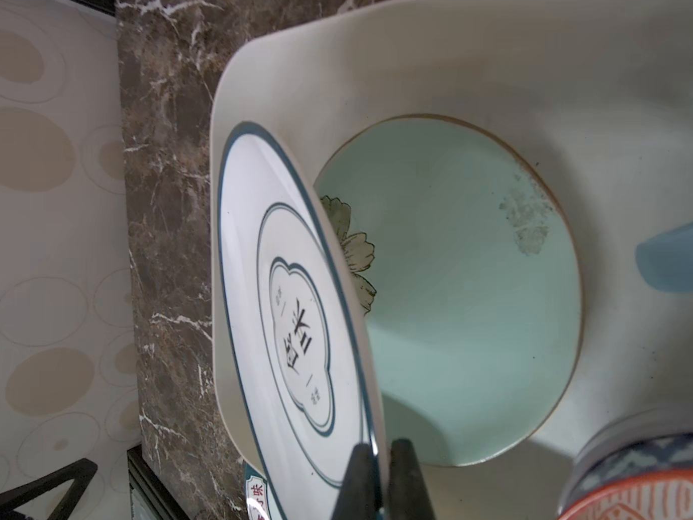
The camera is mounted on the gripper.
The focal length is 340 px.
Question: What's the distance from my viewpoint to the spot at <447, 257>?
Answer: Approximately 20 centimeters

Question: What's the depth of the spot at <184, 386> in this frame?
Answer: Approximately 50 centimeters

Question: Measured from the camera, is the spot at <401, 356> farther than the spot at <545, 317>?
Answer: Yep

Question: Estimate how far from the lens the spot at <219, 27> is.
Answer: Approximately 35 centimeters

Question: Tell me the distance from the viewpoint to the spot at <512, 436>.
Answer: Approximately 17 centimeters

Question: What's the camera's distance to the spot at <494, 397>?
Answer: Approximately 18 centimeters

